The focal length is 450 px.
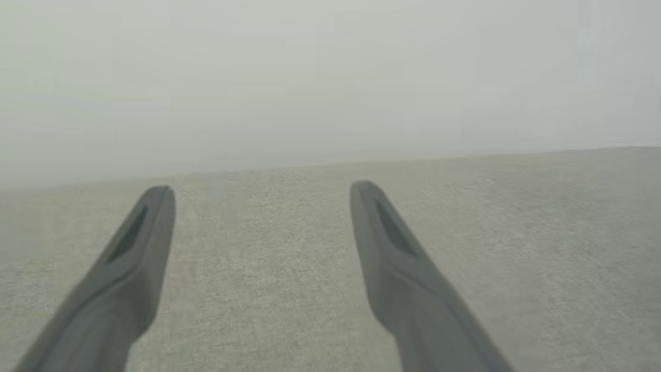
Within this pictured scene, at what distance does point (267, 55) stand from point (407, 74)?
189 mm

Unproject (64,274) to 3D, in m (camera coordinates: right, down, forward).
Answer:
(-0.168, 0.056, 0.269)

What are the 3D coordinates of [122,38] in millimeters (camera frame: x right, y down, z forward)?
(-223, -158, 452)

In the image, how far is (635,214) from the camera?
0.409m

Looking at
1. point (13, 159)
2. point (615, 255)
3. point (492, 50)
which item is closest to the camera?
point (615, 255)

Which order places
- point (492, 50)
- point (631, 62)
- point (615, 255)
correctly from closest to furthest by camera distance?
point (615, 255), point (492, 50), point (631, 62)

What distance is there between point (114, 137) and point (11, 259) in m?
0.257

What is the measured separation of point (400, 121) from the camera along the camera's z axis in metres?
0.626

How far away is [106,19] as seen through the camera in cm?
43.6

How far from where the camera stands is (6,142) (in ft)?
1.535

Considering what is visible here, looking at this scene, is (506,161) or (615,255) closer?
(615,255)

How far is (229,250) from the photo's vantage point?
0.304m

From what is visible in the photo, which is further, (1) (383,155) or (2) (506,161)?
(1) (383,155)

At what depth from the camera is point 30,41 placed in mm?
424

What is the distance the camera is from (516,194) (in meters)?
0.419

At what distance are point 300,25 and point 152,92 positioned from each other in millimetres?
187

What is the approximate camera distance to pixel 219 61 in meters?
0.499

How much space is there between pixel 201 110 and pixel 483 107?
0.398m

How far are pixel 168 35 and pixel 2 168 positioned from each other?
0.253 m

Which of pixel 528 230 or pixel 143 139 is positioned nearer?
pixel 528 230

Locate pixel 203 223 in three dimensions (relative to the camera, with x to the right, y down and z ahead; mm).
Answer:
(-96, 28, 331)

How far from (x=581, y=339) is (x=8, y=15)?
0.548 metres

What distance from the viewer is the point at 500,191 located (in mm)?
419
